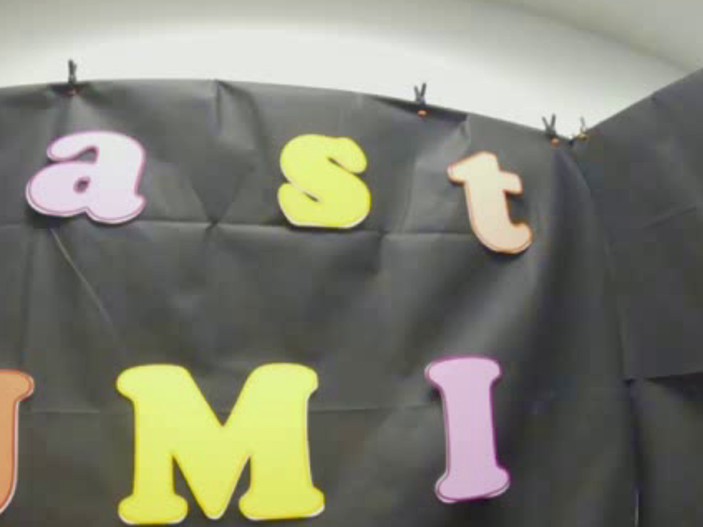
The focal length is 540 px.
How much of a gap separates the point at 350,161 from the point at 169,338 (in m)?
0.587

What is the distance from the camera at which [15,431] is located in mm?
677

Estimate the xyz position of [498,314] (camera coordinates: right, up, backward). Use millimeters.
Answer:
(293, -101, -1059)

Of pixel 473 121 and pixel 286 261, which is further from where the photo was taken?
pixel 473 121

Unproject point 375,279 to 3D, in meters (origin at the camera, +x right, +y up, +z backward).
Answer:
(0.046, -0.033, -1.039)

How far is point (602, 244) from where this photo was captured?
1247 mm

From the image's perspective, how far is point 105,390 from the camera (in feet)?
2.518

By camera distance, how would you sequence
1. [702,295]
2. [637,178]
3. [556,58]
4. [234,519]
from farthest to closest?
1. [556,58]
2. [637,178]
3. [702,295]
4. [234,519]

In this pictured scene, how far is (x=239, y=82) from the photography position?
3.998ft

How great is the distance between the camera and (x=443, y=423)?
903 mm

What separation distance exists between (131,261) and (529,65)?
156.7 cm

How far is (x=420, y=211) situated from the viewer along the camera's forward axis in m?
1.158

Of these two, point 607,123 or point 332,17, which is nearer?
point 607,123

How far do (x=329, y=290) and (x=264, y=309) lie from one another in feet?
0.424

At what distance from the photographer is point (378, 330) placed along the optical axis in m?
0.980

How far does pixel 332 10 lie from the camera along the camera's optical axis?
5.301 feet

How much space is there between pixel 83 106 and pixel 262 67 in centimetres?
47.8

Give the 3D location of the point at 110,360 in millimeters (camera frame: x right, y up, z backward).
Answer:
(-385, -167, -795)

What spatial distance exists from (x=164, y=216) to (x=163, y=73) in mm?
535

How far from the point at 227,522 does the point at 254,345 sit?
1.116 feet

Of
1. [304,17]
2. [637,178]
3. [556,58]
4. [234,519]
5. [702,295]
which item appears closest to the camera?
[234,519]

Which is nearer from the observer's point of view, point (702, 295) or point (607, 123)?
point (702, 295)

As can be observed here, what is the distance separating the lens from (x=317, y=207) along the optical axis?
107.3 centimetres
